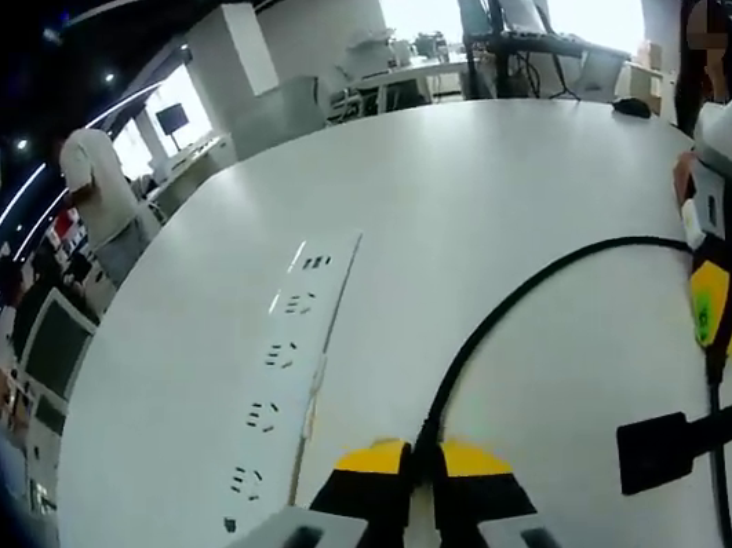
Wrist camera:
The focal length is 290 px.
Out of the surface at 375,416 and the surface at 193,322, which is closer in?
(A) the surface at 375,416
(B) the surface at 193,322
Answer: A
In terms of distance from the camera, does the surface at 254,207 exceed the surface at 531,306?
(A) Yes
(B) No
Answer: A
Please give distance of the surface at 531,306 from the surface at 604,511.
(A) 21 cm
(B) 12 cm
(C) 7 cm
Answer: B
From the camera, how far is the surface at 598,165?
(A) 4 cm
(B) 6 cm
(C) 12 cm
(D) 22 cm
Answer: D
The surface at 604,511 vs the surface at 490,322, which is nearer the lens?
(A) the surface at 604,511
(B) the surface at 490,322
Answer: A
